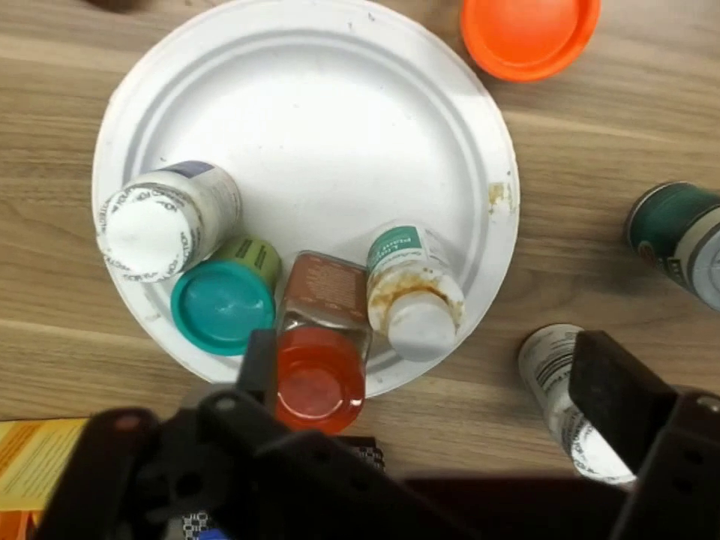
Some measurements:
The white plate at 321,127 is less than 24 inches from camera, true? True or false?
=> true
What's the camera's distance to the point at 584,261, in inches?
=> about 12.2 inches
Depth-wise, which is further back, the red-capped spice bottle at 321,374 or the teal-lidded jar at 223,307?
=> the teal-lidded jar
